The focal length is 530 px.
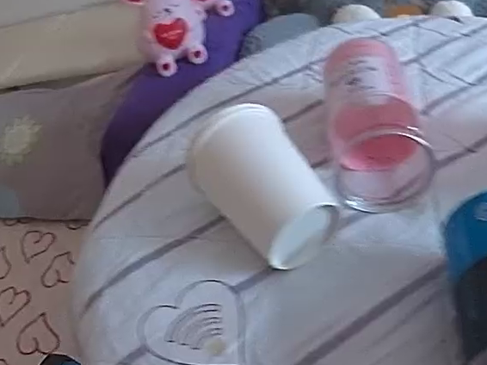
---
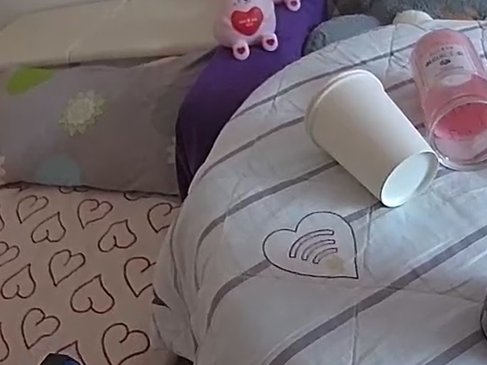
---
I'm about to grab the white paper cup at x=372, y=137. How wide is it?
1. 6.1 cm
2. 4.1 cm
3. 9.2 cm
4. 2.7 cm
1.

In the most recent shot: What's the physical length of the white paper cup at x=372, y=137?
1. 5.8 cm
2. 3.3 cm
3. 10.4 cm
3.

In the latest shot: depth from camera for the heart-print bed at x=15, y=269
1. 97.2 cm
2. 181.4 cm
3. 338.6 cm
1.

